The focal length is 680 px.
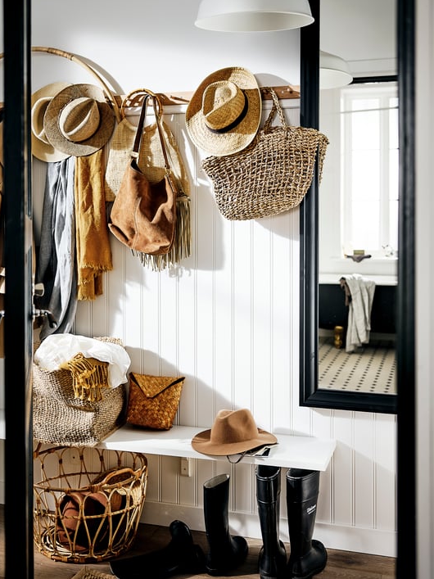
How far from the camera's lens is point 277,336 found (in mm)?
2745

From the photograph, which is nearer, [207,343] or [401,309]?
[401,309]

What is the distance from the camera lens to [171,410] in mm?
2761

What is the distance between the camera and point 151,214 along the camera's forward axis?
2.67 m

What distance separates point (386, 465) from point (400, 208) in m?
1.83

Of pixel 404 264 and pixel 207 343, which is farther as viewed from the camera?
pixel 207 343

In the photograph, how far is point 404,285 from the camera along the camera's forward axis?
1.04 m

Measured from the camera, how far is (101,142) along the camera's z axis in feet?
9.07

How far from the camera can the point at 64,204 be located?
288 centimetres

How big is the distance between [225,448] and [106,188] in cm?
116

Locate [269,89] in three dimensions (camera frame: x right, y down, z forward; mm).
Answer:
(204, -771, 2623)

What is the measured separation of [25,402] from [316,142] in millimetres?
1604

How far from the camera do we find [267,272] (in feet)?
9.00

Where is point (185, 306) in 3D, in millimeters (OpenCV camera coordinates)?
(-132, 72, 2857)

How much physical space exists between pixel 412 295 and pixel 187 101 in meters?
1.91

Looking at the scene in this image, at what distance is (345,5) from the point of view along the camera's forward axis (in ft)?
8.34

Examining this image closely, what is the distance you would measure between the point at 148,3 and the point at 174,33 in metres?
0.18

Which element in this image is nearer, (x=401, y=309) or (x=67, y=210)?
(x=401, y=309)

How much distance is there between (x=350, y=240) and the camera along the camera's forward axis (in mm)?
2639

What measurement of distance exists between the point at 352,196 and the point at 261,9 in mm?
848

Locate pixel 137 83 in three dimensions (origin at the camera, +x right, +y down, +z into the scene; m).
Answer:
(-0.33, -0.85, 2.81)
